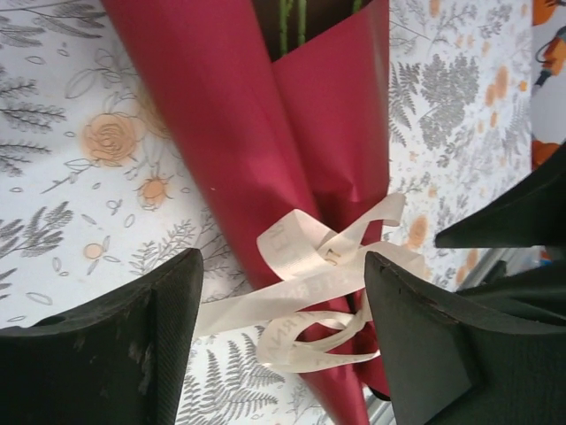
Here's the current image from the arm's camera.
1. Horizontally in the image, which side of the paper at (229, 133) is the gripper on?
right
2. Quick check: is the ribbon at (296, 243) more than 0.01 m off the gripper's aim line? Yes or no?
yes
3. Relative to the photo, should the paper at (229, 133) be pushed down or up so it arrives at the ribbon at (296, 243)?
down
